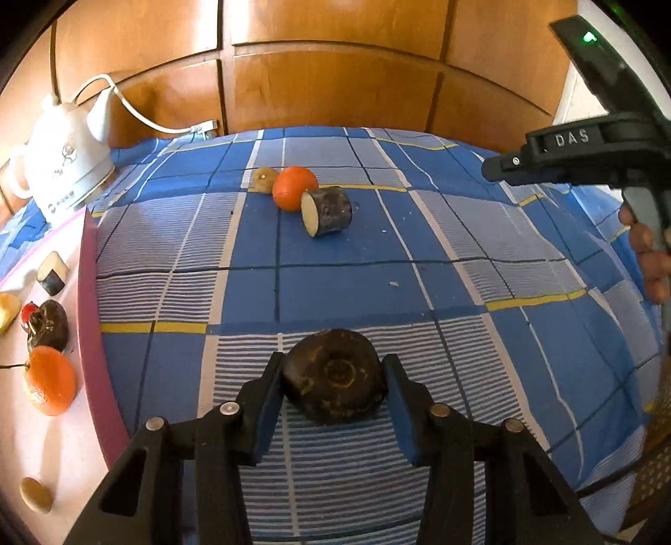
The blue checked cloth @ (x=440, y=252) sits 193 mm from the camera.
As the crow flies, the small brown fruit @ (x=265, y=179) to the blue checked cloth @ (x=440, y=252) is 165 mm.
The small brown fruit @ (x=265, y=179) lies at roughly 212 mm from the camera.
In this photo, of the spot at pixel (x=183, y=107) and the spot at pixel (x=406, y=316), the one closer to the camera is the spot at pixel (x=406, y=316).
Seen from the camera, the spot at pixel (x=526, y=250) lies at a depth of 211 mm.
